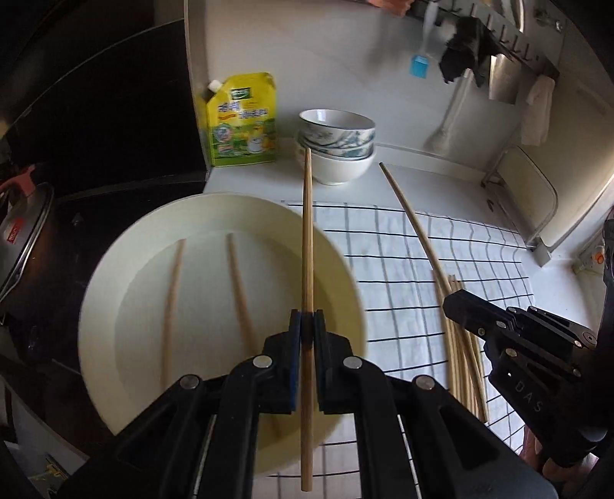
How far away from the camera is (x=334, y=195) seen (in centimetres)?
36.6

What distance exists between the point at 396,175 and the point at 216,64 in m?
0.386

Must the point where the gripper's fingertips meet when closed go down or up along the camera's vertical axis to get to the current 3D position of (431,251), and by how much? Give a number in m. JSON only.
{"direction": "up", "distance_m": 0.039}

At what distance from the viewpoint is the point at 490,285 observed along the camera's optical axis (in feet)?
0.960

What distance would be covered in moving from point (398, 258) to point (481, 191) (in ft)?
1.218

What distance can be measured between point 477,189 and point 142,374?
2.307 ft

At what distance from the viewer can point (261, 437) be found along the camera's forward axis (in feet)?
0.522

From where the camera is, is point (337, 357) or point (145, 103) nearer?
point (337, 357)

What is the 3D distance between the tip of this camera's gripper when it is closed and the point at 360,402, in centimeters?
7.6

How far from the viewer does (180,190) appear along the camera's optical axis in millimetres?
346

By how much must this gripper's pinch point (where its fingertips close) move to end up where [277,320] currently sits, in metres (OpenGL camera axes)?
(-0.028, -0.027, -0.093)

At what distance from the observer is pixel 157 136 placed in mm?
284

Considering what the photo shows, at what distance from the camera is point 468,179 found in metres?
0.452

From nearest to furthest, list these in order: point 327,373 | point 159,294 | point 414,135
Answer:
point 327,373
point 159,294
point 414,135

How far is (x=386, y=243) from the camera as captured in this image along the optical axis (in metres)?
0.311

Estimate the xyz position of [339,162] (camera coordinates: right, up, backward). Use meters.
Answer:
(0.046, 0.130, -0.304)

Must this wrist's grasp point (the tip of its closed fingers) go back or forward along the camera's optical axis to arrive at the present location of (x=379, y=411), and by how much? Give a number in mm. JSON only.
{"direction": "back", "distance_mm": 79}

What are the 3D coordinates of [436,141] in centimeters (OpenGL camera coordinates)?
(26.6, 23.6, -38.4)

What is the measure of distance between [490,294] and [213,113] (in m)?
0.536

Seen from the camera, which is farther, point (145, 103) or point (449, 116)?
point (449, 116)

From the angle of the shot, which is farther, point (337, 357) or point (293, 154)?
point (293, 154)

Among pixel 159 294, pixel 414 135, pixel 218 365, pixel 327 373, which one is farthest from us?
pixel 414 135

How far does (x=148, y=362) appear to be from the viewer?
0.596 ft

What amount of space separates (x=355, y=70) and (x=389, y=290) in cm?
34.7

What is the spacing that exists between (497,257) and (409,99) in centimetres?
32.9

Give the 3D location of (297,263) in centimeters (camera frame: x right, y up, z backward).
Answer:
(-0.9, -0.6, -26.0)

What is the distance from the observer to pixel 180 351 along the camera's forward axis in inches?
7.68
